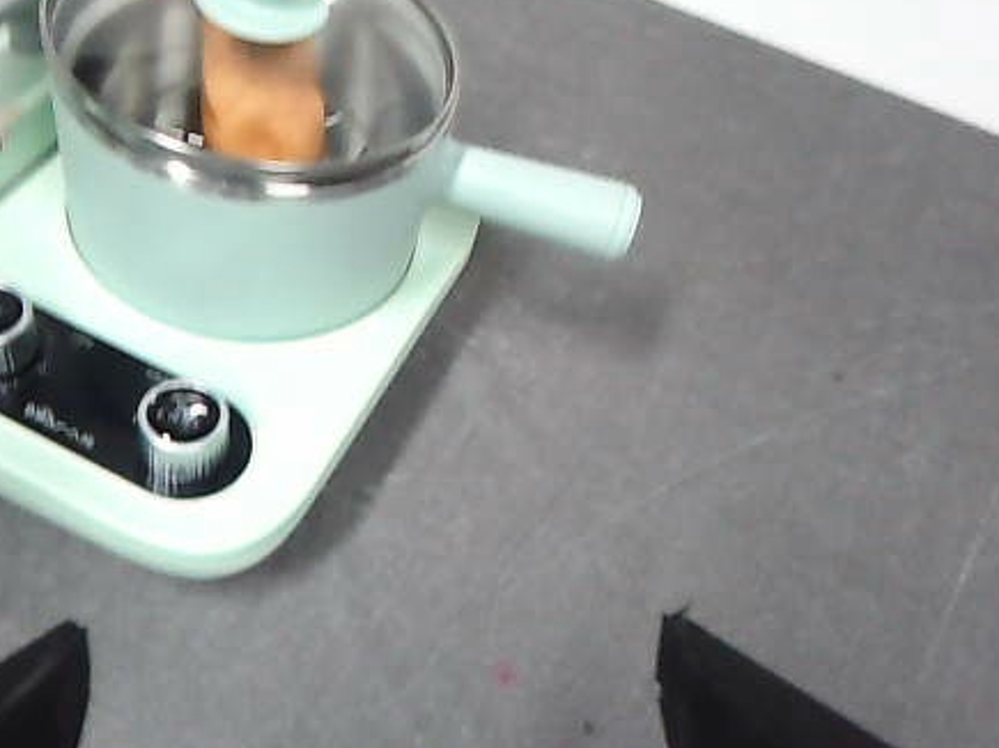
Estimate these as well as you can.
Sideways direction for the lid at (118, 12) to reach alignment with the gripper, in image terms: right.
Gripper direction (vertical, image) to get closer to the lid: up.
